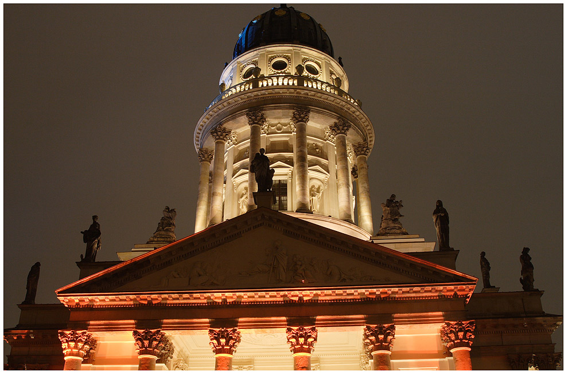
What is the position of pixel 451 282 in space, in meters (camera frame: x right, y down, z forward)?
(6.81, 3.88, 23.45)

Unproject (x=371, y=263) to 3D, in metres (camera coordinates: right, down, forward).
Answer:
(3.70, 3.23, 24.39)

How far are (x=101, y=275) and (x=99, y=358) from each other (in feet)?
13.6

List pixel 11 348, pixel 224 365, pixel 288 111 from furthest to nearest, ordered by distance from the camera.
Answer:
pixel 288 111 → pixel 11 348 → pixel 224 365

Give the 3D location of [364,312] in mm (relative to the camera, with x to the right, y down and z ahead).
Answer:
(3307, 5168, 23812)

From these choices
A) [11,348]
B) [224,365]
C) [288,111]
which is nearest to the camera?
[224,365]

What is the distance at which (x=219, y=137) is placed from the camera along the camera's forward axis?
140 ft

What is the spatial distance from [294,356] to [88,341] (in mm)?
8744

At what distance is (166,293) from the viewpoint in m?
24.3

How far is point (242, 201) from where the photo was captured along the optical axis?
41.3m

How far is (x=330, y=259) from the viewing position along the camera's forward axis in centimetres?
2459

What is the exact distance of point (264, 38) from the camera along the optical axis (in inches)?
1859

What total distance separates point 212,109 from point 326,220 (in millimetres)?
13408

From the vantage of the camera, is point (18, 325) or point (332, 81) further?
point (332, 81)

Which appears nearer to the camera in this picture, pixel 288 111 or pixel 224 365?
pixel 224 365

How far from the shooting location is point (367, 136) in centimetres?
4544

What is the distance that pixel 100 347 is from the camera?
86.0 feet

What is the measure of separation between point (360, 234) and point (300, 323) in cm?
1498

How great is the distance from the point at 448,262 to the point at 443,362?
495cm

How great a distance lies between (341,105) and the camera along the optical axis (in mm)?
43031

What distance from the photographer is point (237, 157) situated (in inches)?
1710

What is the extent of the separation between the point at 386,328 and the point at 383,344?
0.63 m
